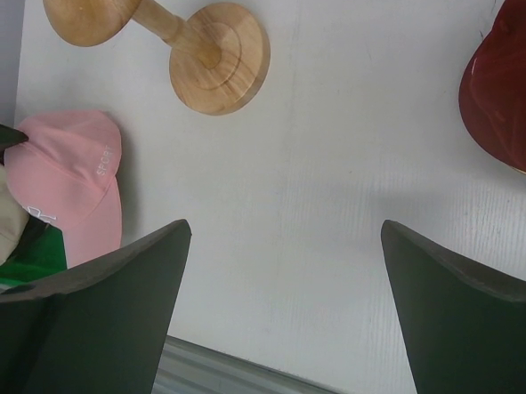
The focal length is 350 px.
### Starting at the middle of the photo, does the path to the pink cap @ (62, 172) head towards or away from the left border?
towards

### If sunlight bounced off a mirror at the pink cap @ (62, 172) and landed on the red cap @ (514, 84), which way in the frame would the reflected light travel, right or left?
right

### If a level laser beam moves upward across the image from its bottom, which of the red cap @ (514, 84) or the pink cap @ (62, 172) does it cross first?
the pink cap

